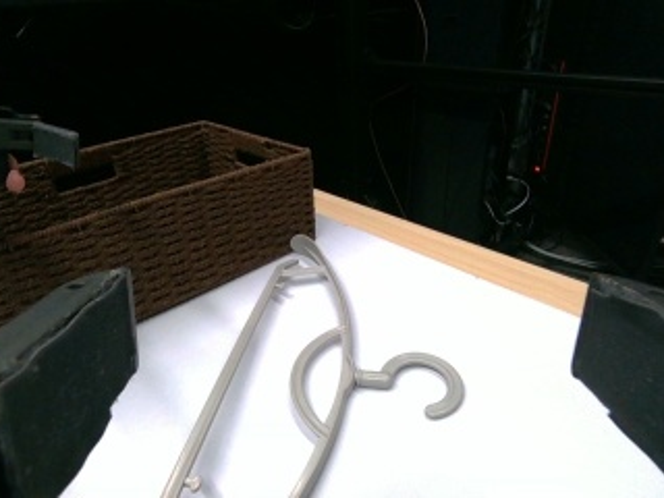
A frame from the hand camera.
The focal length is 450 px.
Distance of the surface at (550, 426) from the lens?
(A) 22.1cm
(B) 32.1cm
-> B
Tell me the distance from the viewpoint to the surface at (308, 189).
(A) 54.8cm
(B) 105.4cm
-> A
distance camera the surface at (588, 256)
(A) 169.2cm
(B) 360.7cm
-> A
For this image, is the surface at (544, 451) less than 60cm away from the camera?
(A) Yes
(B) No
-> A
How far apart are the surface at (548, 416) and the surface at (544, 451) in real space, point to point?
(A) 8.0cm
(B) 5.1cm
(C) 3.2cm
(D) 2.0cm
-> C
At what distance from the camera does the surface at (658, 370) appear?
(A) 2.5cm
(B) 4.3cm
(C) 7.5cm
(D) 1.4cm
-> C
